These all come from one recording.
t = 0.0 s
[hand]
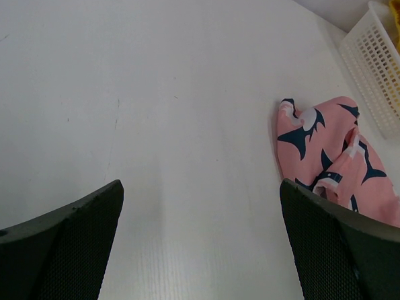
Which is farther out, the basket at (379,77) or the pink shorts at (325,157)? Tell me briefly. The basket is the farther one.
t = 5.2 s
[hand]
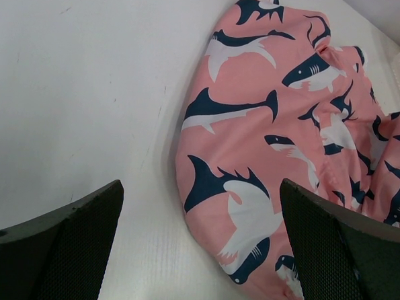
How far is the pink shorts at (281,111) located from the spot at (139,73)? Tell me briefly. About 0.162 meters.
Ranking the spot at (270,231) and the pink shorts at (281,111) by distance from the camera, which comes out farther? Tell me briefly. That would be the pink shorts at (281,111).
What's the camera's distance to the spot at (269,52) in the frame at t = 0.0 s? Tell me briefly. It's about 0.478 meters away.
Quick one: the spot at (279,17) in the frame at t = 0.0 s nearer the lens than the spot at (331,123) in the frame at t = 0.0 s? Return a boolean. False
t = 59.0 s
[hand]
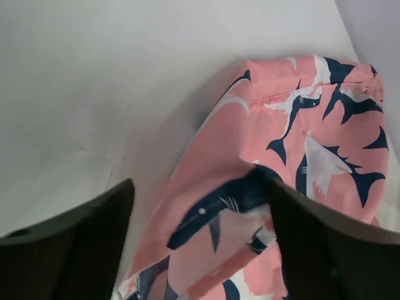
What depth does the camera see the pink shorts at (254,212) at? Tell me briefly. About 0.147 meters.
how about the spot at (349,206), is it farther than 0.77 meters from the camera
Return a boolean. False
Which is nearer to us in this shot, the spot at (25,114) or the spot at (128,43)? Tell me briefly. The spot at (25,114), I think.
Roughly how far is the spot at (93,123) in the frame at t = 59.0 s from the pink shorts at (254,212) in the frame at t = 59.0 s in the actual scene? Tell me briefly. Somewhere around 0.114 meters.
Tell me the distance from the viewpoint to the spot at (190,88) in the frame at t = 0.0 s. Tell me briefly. 0.335 meters, roughly.
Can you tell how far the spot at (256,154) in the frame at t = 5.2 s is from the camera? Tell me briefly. Estimated at 0.278 meters.
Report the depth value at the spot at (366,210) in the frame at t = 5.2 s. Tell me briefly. About 0.366 meters.
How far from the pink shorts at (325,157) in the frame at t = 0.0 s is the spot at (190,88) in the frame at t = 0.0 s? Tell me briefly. About 0.226 meters apart.
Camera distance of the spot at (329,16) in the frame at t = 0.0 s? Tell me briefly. Somewhere near 0.698 meters.
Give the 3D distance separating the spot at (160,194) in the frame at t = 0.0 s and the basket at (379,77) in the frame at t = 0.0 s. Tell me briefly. The distance is about 0.609 meters.
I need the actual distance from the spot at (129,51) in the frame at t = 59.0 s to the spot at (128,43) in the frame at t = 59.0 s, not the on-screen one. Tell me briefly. 0.006 meters
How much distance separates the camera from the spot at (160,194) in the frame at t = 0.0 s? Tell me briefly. I'd say 0.260 meters.
